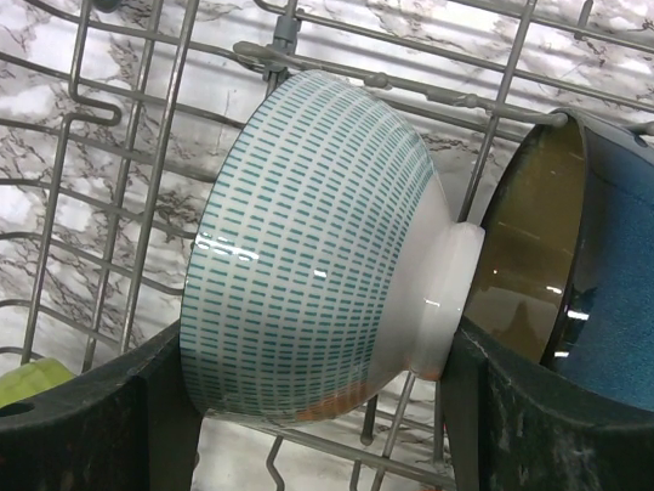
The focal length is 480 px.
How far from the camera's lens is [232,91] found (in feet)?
0.924

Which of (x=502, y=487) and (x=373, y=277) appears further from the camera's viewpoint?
(x=373, y=277)

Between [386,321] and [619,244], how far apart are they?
5.9cm

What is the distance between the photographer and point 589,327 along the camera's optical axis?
0.356 feet

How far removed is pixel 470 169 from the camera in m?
0.266

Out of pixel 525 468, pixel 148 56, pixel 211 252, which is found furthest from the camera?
pixel 148 56

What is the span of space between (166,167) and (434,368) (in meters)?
0.220

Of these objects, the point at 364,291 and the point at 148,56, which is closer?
the point at 364,291

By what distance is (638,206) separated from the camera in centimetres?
11.3

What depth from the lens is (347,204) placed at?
0.109 m

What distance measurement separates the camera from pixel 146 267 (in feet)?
0.982

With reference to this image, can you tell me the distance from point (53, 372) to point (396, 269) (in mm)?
213

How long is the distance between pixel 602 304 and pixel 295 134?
8.2 centimetres

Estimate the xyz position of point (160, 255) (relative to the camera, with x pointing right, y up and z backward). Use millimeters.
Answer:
(-102, -7, -297)

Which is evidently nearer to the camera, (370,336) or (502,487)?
(502,487)

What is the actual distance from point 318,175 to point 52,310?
0.256m

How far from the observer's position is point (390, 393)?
0.931ft

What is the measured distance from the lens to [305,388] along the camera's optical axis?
0.371 ft

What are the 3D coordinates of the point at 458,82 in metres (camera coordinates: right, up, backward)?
(0.073, 0.091, -0.263)

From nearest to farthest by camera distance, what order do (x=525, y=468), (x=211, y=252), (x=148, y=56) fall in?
(x=525, y=468)
(x=211, y=252)
(x=148, y=56)

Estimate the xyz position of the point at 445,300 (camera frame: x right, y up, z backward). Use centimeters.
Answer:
(3.0, -1.4, -11.8)

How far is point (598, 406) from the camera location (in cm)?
7.1

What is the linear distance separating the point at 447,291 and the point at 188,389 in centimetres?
6.5
